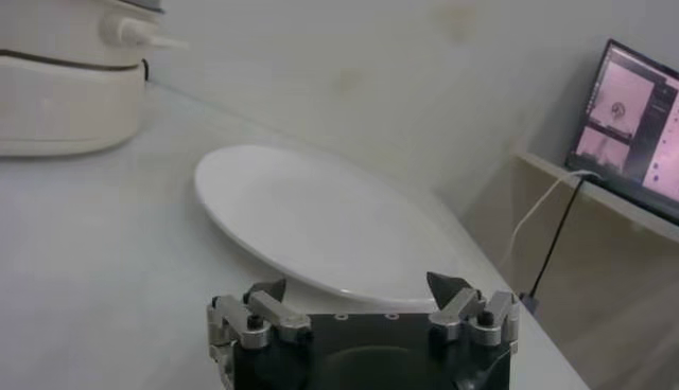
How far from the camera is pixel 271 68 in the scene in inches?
25.92

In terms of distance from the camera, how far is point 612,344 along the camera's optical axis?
923 millimetres

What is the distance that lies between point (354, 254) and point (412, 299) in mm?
84

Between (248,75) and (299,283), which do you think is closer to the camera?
(299,283)

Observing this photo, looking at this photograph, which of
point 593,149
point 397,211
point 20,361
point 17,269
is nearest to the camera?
point 20,361

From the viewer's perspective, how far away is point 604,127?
2.151 feet

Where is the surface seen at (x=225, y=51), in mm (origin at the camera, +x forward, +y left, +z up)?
(644, 216, 278)

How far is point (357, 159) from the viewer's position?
731 millimetres

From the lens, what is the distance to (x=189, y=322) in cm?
22.0

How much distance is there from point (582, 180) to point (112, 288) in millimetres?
632

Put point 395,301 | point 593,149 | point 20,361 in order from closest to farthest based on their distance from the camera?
1. point 20,361
2. point 395,301
3. point 593,149

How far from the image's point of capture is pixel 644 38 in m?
0.67

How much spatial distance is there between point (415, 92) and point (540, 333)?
47.8cm

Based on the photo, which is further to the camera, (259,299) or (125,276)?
(125,276)

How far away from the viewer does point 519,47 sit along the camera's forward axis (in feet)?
2.19

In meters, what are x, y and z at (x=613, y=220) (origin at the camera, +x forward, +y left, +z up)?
(0.784, -0.616, -0.044)

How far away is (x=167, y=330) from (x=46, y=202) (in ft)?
0.51

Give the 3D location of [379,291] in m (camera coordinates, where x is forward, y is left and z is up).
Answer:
(0.319, -0.034, -0.083)

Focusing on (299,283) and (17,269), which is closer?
(17,269)

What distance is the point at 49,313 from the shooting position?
19.0cm

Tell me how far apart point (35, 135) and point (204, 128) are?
267 millimetres

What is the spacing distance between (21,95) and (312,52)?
471 millimetres

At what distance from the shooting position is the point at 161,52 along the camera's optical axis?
0.64 metres
